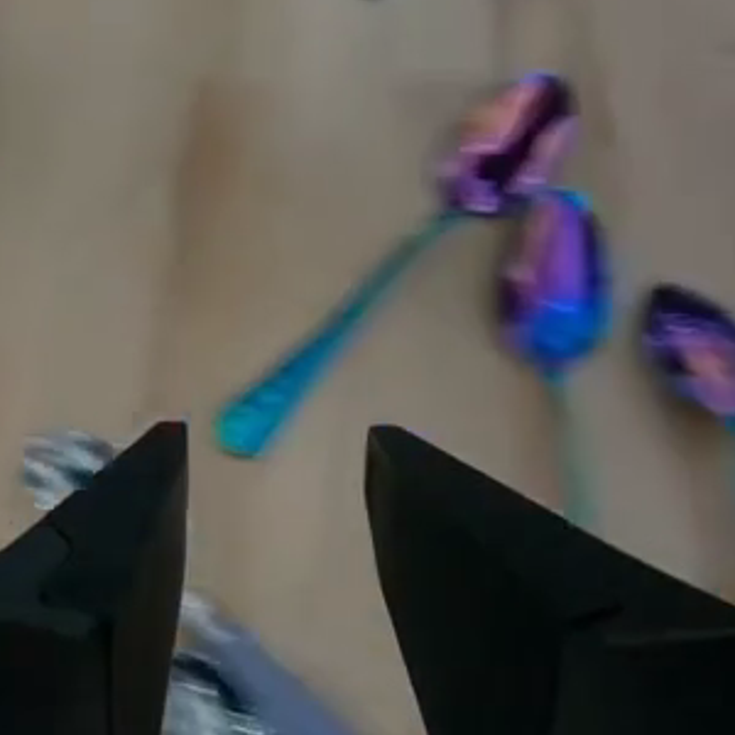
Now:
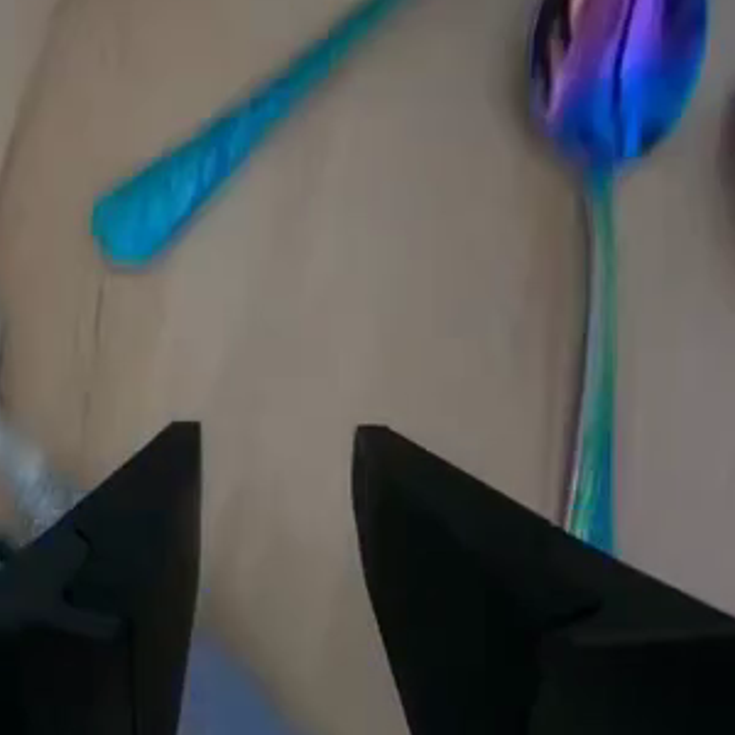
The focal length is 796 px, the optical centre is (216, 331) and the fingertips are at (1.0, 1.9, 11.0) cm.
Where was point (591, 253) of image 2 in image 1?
[558, 429]
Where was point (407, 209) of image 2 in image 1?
[428, 407]
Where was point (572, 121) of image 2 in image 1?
[530, 340]
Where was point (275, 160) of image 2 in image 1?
[333, 379]
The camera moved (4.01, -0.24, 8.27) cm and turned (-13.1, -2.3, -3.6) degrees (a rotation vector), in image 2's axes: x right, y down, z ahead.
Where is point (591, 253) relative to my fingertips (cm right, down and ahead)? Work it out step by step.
In image 1: (558, 429)
Lens distortion: small, but the shift is too small to rely on once the turn is undone
Depth by eye ≈ 19.7 cm
Right of the camera = (x - centre x) * depth / focal length = (591 - 216) * 19.7 / 796 = 9.3 cm
Down from the camera = (y - centre y) * depth / focal length = (253 - 331) * 19.7 / 796 = -1.9 cm
Offset = (right, down, depth) - fingertips = (9.3, -1.9, 19.7) - (1.0, 1.9, 11.0) = (8.3, -3.8, 8.7) cm
Between the fingers? no
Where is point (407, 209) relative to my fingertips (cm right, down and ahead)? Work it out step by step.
In image 1: (428, 407)
Lens distortion: small
Without the rotation = (428, 407) rotated by (13.1, 2.3, 3.6) degrees = (464, 239)
Parallax in x = 464 - 407 = 57 px
Pixels from centre = 464 - 216 = 248 px
Depth = (focal length * move right - pixels from centre * move ahead) / parallax = (796 * 4.01 - 248 * 8.27) / 57 = (3191.96 - 2050.96) / 57 = 1141 / 57 = 20.0 cm
Right of the camera = (x - centre x) * depth / focal length = (407 - 216) * 20.0 / 796 = 4.8 cm
Down from the camera = (y - centre y) * depth / focal length = (209 - 331) * 20.0 / 796 = -3.1 cm
Offset = (right, down, depth) - fingertips = (4.8, -3.1, 20.0) - (1.0, 1.9, 11.0) = (3.8, -5.0, 9.0) cm
Between the fingers? no
